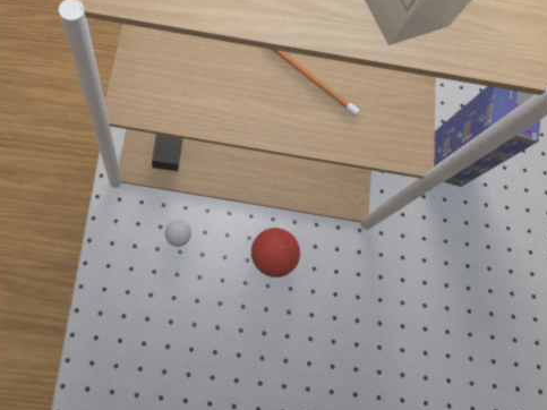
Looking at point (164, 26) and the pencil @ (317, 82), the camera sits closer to point (164, 26).
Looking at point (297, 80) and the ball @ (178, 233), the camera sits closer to point (297, 80).
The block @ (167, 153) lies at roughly 88.2 centimetres from the camera.
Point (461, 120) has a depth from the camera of 89.5 centimetres.
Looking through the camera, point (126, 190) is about 90.4 centimetres away.
